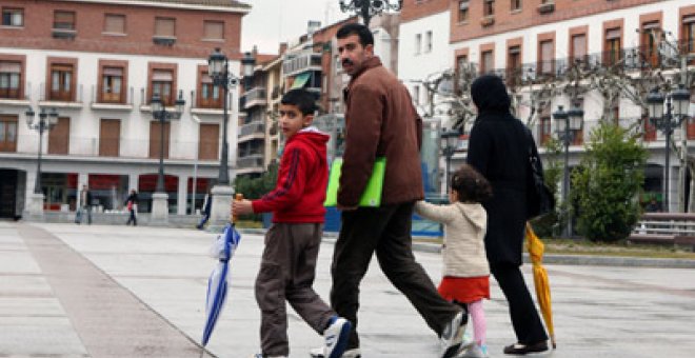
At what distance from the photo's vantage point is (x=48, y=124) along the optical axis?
6244cm

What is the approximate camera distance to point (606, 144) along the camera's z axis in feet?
107

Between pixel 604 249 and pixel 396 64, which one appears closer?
pixel 604 249

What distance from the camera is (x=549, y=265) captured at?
22.2 m

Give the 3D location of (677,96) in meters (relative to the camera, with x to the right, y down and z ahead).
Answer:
(8.38, -2.10, 33.38)

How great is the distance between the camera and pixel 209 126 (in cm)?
7175

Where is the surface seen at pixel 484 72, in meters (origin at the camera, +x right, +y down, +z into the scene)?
(6.43, -5.00, 61.47)

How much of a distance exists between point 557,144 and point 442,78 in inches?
953

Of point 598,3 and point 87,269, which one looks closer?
point 87,269

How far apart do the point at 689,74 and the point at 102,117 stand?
117ft

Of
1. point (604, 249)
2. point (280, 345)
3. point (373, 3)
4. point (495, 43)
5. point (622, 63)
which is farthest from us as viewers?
point (495, 43)

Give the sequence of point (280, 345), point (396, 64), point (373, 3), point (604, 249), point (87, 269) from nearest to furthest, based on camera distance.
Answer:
1. point (280, 345)
2. point (87, 269)
3. point (373, 3)
4. point (604, 249)
5. point (396, 64)

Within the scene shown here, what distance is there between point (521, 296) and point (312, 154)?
6.29 feet

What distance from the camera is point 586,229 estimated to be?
32.2 metres

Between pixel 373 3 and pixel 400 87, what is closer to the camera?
pixel 400 87

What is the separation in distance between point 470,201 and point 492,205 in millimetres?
187

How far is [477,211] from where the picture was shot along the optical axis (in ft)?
26.0

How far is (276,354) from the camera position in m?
6.79

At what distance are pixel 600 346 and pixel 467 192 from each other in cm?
157

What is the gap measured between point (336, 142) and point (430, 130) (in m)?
2.61

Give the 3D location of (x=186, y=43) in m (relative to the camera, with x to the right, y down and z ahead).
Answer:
(-8.68, -7.32, 71.06)

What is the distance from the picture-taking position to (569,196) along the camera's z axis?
33.5 metres

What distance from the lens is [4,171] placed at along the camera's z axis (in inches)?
2761
